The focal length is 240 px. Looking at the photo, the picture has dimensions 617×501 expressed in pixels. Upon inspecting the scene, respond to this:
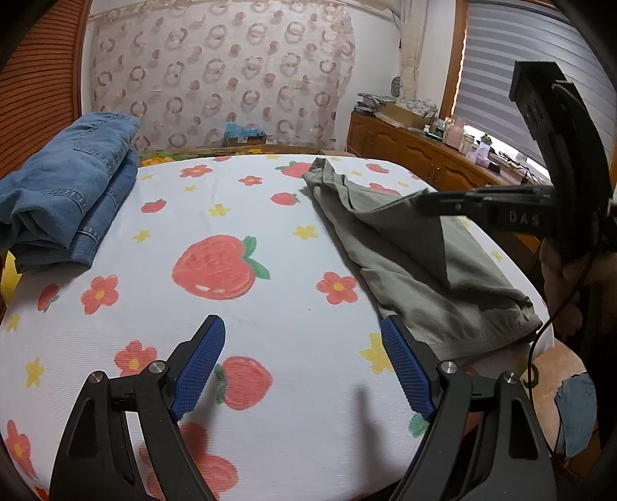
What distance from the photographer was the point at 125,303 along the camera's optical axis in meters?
0.15

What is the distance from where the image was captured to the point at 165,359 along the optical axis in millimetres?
126

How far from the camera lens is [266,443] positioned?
99 millimetres

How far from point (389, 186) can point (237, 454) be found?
41.1 cm

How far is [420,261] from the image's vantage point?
0.20 metres

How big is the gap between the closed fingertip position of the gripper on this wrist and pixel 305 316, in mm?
38

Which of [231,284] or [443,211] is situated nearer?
[443,211]

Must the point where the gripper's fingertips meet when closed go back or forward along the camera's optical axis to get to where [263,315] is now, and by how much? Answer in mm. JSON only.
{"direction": "forward", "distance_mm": 33}

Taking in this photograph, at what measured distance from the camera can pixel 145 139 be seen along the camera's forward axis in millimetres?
1517

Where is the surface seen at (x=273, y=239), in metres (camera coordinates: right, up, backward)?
(-0.028, 0.020, -0.230)

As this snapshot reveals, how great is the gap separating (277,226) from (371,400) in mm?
185

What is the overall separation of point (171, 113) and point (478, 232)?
212.2 cm

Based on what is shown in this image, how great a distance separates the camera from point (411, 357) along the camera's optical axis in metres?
0.08

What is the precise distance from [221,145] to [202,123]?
0.880 feet

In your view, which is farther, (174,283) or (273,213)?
(273,213)

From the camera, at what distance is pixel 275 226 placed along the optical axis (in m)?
0.25

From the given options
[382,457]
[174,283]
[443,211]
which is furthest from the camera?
[174,283]

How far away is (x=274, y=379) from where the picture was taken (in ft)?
0.43

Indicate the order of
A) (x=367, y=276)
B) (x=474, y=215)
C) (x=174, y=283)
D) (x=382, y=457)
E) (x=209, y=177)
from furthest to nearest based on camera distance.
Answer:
(x=209, y=177) → (x=367, y=276) → (x=174, y=283) → (x=474, y=215) → (x=382, y=457)

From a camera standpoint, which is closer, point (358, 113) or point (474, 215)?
point (474, 215)

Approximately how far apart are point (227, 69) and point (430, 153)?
65.38 inches

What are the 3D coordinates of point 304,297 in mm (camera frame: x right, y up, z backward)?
(2, -28, -182)

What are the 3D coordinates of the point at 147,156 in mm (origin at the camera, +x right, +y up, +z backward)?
(-904, 602, -1087)

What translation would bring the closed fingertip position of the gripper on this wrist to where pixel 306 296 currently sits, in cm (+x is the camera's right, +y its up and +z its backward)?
(0.4, 0.7, -5.2)

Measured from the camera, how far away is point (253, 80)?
60.52 inches

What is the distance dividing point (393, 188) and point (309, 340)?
325 millimetres

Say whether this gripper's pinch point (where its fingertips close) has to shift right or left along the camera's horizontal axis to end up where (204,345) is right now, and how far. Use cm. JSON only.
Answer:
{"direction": "left", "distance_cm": 4.1}
